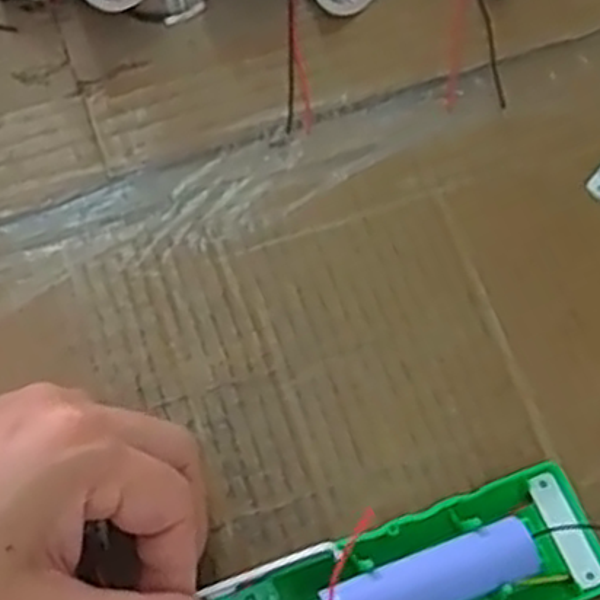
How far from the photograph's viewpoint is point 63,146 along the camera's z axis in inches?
13.84

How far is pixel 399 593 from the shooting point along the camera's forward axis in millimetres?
285

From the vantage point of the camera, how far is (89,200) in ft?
1.140

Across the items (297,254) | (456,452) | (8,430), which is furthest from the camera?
(297,254)

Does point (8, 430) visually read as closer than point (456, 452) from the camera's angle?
Yes

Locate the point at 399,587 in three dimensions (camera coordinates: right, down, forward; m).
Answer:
(0.029, 0.084, 0.286)

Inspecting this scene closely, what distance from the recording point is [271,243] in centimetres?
35.0

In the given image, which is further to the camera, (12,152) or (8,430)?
(12,152)

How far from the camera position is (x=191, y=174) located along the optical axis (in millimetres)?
355

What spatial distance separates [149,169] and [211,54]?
0.052 metres

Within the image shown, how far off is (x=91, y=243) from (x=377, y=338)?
0.107 meters

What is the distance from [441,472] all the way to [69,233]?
0.505ft

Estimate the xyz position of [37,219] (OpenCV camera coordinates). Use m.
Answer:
(-0.094, -0.029, 0.345)

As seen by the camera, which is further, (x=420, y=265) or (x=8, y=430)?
(x=420, y=265)

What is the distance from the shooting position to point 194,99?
360 mm

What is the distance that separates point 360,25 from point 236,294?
116mm

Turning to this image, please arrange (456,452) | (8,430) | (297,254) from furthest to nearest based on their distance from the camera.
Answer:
(297,254) > (456,452) > (8,430)

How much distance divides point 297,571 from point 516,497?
0.239 feet

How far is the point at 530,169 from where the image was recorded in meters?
0.360

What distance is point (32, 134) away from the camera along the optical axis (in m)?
0.352

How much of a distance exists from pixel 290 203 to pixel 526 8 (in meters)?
0.119

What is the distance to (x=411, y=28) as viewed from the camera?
1.221ft

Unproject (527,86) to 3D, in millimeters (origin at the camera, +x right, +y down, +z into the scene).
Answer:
(85, -80, 367)
